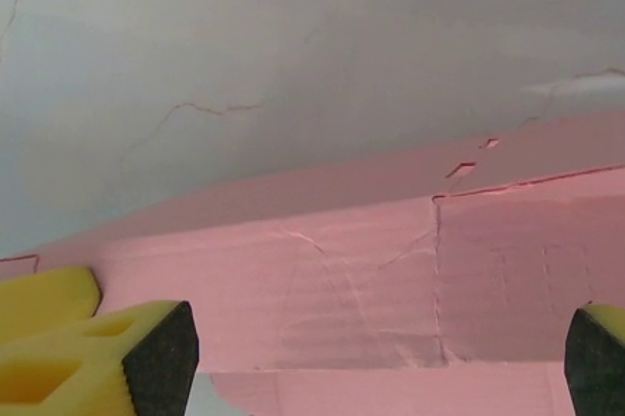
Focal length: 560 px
How far is the pink sheet at [391, 278] beyond where the jaws currently end, along the gripper axis in m? Answer in JSON.
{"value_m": 0.034}
